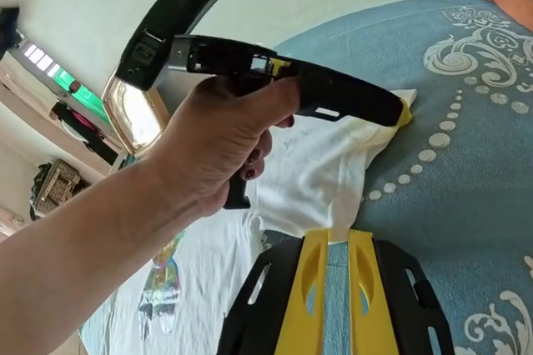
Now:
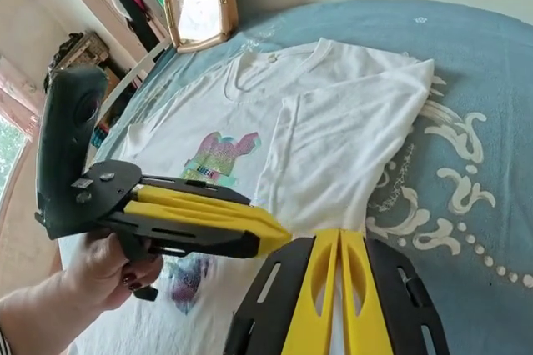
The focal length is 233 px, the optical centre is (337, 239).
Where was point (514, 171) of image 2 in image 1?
[350, 126]
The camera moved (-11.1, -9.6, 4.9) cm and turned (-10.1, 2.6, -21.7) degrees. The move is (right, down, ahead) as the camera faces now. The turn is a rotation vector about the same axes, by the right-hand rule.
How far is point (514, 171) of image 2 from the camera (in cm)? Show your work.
Same point in image 1: (350, 126)
Lens distortion: too large to triangulate
Depth ≈ 18.3 cm
